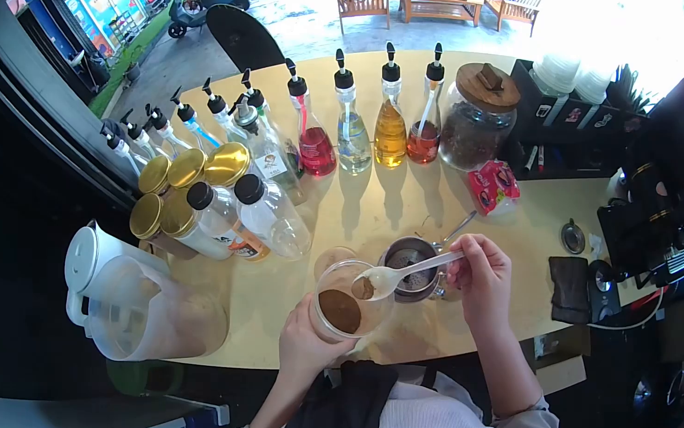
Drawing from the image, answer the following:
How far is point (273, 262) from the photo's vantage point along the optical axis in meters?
0.56

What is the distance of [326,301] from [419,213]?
25.6 cm

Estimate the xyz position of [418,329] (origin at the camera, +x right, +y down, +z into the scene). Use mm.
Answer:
(139, 207, 475)

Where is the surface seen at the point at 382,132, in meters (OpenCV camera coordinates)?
(0.078, -0.160, 0.537)

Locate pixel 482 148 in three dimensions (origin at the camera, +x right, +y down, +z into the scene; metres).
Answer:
(0.286, -0.139, 0.525)

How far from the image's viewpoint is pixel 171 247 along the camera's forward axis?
1.924ft

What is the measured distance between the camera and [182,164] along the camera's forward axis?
0.49 meters

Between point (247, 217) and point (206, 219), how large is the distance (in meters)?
0.09

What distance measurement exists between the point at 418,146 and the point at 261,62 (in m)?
0.76

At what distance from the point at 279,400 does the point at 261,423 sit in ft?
0.18

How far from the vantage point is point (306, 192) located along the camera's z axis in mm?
619

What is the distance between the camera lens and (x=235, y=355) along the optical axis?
48.6 centimetres

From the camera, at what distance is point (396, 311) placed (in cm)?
49.5

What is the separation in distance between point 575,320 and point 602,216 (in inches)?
11.27

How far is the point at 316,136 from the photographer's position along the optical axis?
0.54m

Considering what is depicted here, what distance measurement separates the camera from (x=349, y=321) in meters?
0.44

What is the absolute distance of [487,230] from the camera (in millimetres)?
534
